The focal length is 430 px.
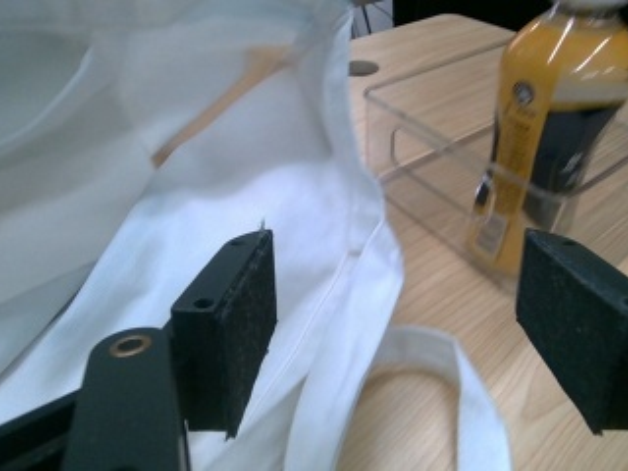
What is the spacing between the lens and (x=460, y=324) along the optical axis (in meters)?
0.239

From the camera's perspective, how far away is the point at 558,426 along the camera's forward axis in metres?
0.191

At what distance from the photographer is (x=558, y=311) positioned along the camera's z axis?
0.266 ft

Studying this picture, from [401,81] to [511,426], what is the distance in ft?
1.288

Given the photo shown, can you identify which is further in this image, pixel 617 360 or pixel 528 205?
pixel 528 205

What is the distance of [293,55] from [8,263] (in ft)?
0.682

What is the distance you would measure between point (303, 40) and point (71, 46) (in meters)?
0.121

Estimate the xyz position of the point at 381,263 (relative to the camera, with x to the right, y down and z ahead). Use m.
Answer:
(0.033, 0.014, 0.206)

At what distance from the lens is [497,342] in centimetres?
22.8

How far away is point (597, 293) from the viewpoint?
2.72 inches

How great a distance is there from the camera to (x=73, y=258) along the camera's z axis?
0.269 m

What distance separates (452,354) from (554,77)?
13.7 centimetres

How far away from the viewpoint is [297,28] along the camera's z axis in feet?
0.820

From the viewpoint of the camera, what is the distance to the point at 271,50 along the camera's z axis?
11.06 inches

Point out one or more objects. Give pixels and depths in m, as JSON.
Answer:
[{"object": "looped strap", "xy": [428, 383], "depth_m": 0.213}]

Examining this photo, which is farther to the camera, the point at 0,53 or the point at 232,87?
the point at 232,87

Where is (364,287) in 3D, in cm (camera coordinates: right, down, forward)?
(2.4, 2.4, 20.0)

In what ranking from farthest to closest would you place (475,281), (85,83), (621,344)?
(475,281) → (85,83) → (621,344)
